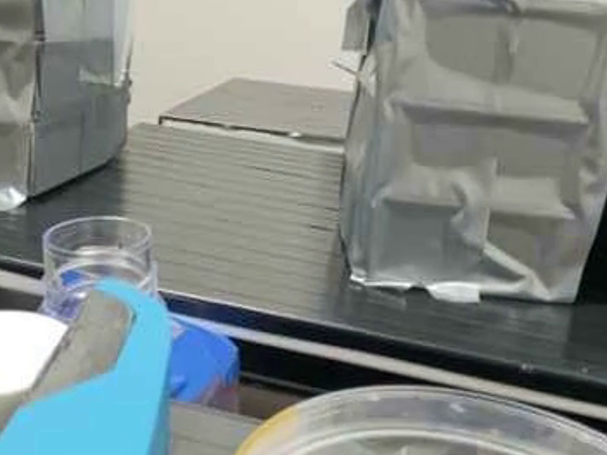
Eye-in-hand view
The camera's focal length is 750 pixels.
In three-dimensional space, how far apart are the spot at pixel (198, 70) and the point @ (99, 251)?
approximately 77.7 cm
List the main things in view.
Silver-wrapped packages, black ridged surface, clear plastic containers, blue parts
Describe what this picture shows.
A close view of a black ridged surface with silver-wrapped packages on it, and clear plastic containers and a bright blue piece in the foreground.
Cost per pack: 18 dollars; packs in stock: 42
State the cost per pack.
18 dollars
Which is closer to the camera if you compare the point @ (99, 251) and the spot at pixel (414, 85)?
the point @ (99, 251)
